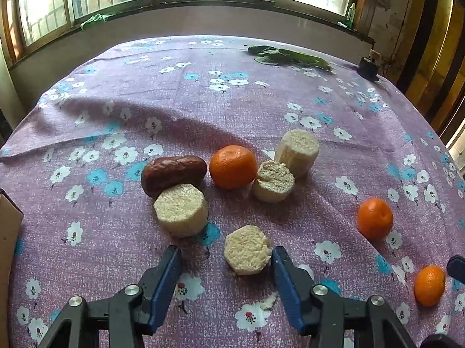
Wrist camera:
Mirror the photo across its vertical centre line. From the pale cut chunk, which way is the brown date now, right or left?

right

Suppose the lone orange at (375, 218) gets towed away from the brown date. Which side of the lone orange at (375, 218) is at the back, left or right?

left

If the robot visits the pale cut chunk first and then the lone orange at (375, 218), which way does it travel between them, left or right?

right

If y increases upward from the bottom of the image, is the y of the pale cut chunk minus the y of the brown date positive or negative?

negative

